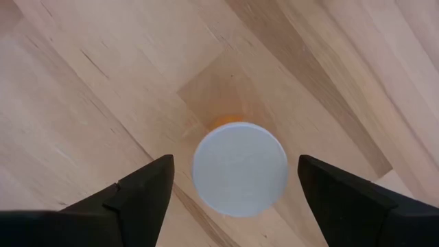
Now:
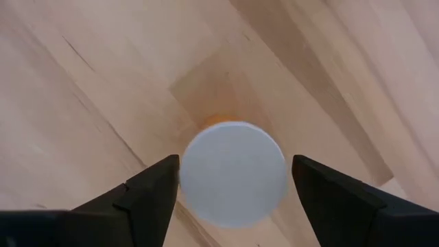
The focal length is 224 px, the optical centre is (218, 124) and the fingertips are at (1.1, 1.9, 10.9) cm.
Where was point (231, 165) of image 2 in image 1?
[238, 162]
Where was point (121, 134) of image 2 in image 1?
[135, 137]
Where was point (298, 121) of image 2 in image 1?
[299, 119]
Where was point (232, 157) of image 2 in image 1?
[239, 156]
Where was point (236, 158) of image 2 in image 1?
[242, 156]
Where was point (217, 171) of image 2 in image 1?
[225, 168]
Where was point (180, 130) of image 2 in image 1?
[189, 131]
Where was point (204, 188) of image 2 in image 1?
[215, 182]
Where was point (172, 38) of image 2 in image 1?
[178, 44]
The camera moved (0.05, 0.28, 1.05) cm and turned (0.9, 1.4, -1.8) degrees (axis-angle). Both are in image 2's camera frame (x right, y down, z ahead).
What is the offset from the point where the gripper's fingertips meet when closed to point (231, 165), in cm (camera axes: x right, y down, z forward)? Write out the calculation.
Same point in image 1: (238, 162)
Lens distortion: small
Corrected for the turn = (238, 162) rotated by (-0.9, -1.4, 1.8) degrees = (231, 166)
Disparity in y = 166 - 165 = 1 px, too small to triangulate
Depth by eye ≈ 9.0 cm
Right of the camera = (x - centre x) * depth / focal length = (231 - 218) * 9.0 / 224 = 0.5 cm
Down from the camera = (y - centre y) * depth / focal length = (165 - 124) * 9.0 / 224 = 1.6 cm
From the fingertips = (right, down, depth) - fingertips = (0.5, 1.6, 9.0) - (1.1, 1.9, 10.9) = (-0.6, -0.3, -1.9) cm
Between the fingers? yes
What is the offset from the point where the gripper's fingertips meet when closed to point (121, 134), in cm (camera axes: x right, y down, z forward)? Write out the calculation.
Same point in image 1: (135, 137)
Lens distortion: small
Corrected for the turn = (135, 137) rotated by (-0.9, -1.4, 1.8) degrees = (128, 138)
Disparity in x = 128 - 121 = 7 px, too small to triangulate
Depth by eye ≈ 15.4 cm
Right of the camera = (x - centre x) * depth / focal length = (121 - 218) * 15.4 / 224 = -6.7 cm
Down from the camera = (y - centre y) * depth / focal length = (134 - 124) * 15.4 / 224 = 0.7 cm
From the fingertips = (right, down, depth) - fingertips = (-6.7, 0.7, 15.4) - (1.1, 1.9, 10.9) = (-7.8, -1.2, 4.5) cm
Between the fingers? no
